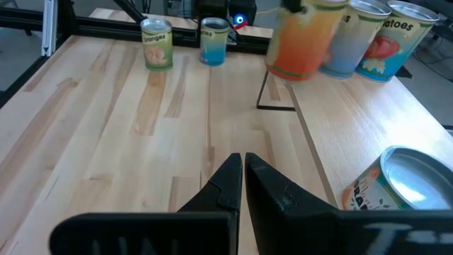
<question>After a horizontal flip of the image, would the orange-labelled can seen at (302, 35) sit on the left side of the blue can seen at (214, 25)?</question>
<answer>Yes</answer>
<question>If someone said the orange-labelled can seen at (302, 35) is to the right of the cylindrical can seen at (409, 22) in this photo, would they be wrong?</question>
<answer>Yes</answer>
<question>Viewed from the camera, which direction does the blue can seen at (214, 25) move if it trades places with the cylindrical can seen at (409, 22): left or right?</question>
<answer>Right</answer>
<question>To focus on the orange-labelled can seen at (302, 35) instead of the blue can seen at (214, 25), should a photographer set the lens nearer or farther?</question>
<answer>Nearer</answer>
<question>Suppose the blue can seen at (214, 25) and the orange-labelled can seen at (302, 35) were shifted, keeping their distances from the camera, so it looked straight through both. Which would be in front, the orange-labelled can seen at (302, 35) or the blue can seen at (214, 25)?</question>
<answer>The orange-labelled can</answer>
